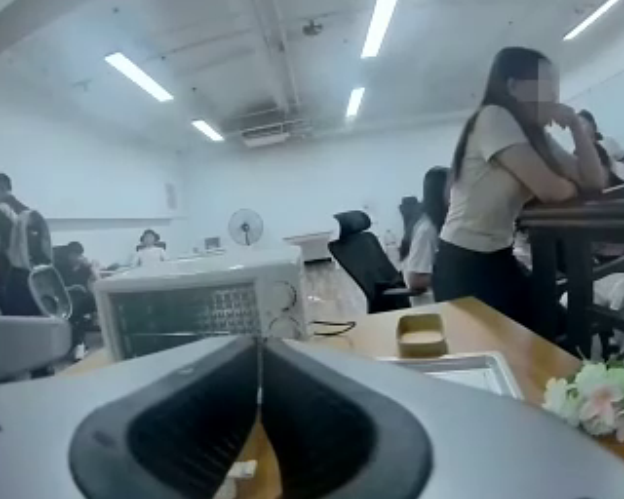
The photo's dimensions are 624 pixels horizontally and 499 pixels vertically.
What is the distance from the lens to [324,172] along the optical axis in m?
5.42

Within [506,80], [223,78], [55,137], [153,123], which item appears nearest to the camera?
[506,80]

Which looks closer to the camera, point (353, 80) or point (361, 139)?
point (353, 80)

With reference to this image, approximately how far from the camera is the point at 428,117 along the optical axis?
5303 millimetres

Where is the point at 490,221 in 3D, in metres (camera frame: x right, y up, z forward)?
(0.555, 0.071, 0.868)

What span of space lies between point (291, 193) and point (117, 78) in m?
3.52

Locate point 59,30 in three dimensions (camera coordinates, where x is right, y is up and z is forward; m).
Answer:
(-2.506, 2.135, 1.766)

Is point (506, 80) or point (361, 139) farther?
point (361, 139)

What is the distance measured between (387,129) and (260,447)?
5771 millimetres

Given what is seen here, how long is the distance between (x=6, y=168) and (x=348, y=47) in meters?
4.51

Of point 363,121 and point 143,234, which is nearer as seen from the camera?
point 143,234

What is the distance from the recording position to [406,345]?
630mm

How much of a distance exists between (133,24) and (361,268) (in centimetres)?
322.3

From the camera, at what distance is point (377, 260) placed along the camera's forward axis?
191.5 cm

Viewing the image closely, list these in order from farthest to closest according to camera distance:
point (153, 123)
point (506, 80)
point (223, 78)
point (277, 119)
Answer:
1. point (277, 119)
2. point (153, 123)
3. point (223, 78)
4. point (506, 80)

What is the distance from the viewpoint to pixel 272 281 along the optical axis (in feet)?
1.62

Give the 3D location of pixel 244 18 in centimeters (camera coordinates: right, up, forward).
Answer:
(-67.4, 252.0, 255.2)

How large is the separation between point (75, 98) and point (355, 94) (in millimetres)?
4036

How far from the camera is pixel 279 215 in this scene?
5.48 metres

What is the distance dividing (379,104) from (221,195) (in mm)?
3548

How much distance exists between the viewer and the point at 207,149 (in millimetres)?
5461

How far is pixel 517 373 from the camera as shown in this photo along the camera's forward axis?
491mm

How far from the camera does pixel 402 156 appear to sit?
5343mm
